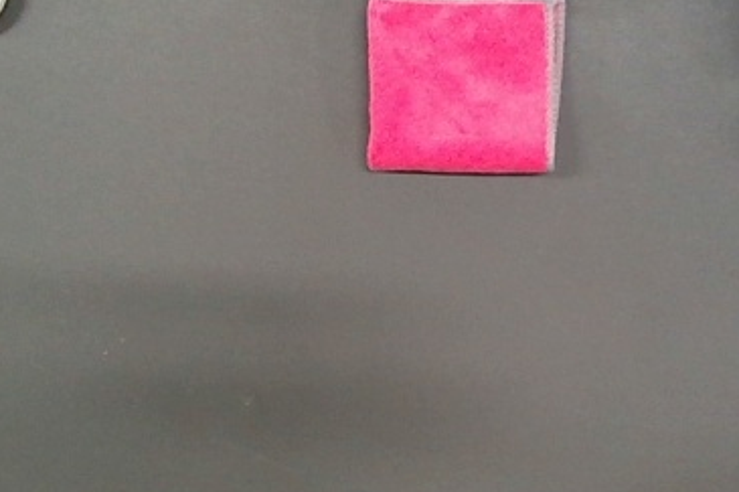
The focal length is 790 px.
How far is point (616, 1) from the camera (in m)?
0.498
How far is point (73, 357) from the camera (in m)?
0.583
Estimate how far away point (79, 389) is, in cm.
58.7
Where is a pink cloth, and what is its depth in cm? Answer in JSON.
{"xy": [464, 53], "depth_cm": 50.0}
